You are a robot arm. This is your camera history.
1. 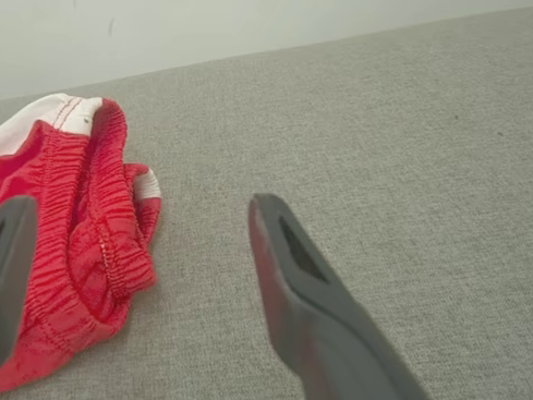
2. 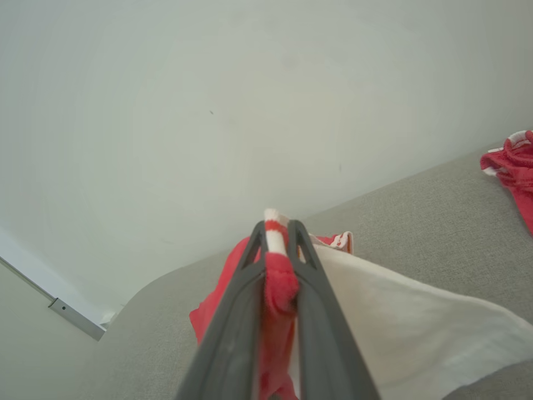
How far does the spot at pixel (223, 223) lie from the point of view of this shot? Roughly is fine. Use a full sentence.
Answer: The depth at the spot at pixel (223, 223) is 0.74 m.
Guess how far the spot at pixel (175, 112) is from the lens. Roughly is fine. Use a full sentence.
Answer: The z-distance from the camera to the spot at pixel (175, 112) is 0.60 m.
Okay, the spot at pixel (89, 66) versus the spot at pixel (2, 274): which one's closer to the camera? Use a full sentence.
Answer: Of the spot at pixel (89, 66) and the spot at pixel (2, 274), the shallower in depth is the spot at pixel (89, 66).
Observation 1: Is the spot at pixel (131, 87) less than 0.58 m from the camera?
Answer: yes
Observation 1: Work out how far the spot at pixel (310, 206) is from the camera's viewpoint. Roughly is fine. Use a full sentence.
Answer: The spot at pixel (310, 206) appears at a camera distance of 0.26 m.
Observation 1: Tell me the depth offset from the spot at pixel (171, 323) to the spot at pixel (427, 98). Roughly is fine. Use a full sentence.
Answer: Compared with the spot at pixel (171, 323), the spot at pixel (427, 98) is farther from the lens by 0.12 m.
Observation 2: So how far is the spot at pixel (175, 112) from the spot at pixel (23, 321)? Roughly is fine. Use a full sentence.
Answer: Going straight from the spot at pixel (175, 112) to the spot at pixel (23, 321) covers 0.94 m.
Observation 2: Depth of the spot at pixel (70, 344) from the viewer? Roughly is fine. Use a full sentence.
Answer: The z-distance from the camera to the spot at pixel (70, 344) is 1.03 m.
